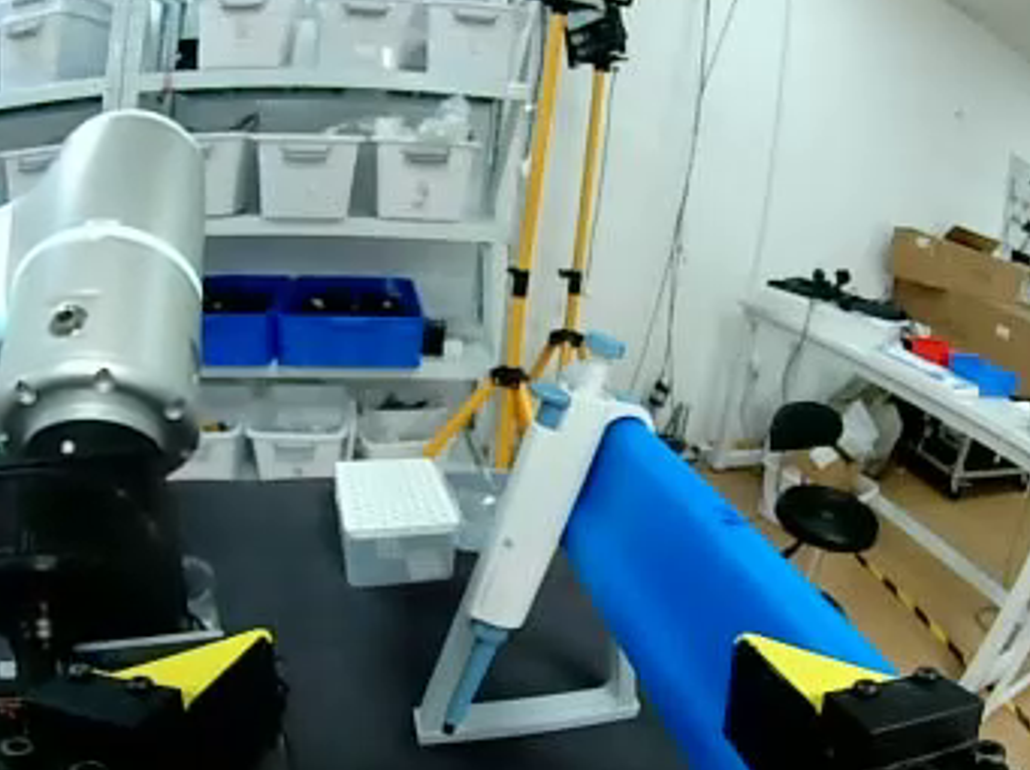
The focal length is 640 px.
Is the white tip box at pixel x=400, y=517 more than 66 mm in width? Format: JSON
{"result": true}

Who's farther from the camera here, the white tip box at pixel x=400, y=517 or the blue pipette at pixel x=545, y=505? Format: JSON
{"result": "white tip box"}

